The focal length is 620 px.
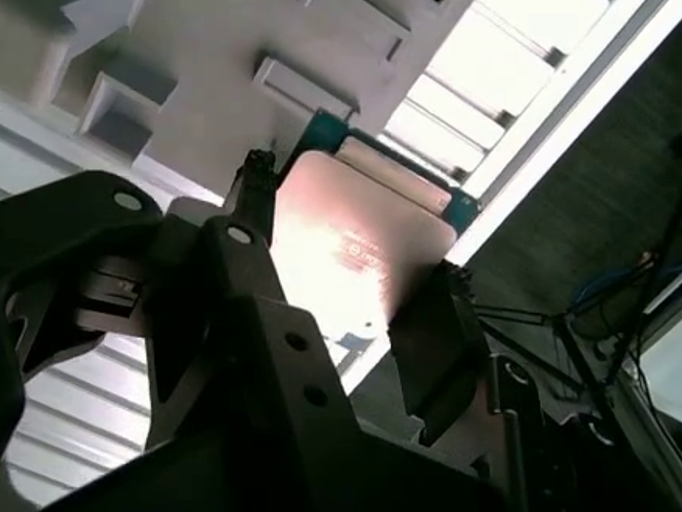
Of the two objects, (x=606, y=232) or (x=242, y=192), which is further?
(x=606, y=232)

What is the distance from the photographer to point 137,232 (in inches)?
3.99

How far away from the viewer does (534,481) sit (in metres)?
0.085

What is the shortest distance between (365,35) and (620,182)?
1.143 m

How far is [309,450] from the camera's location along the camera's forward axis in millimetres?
68

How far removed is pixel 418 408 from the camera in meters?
0.134

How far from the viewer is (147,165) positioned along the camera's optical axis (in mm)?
363

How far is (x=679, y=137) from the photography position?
126.0 centimetres

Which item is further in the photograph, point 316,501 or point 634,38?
point 634,38

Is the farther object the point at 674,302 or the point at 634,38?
the point at 674,302

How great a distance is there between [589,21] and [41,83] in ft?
0.886

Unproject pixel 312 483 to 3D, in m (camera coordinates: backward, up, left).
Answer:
(-0.064, -0.024, 0.003)

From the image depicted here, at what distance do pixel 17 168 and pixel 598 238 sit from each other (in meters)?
1.264

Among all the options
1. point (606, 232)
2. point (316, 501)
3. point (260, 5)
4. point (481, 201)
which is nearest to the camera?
point (316, 501)

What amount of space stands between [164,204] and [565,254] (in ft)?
3.887

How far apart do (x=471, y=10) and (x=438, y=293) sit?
0.754ft

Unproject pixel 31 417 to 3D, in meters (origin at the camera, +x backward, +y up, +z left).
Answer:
(-0.463, -0.127, 0.242)

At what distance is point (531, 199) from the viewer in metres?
1.325

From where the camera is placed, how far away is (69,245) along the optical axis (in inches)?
3.49

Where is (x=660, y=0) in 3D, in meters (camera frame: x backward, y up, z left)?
(-0.328, 0.129, -0.162)

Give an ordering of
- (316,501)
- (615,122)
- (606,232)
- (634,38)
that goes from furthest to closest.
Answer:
(606,232) > (615,122) > (634,38) > (316,501)

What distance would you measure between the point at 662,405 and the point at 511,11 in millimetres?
1374

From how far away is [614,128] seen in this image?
1.248 m
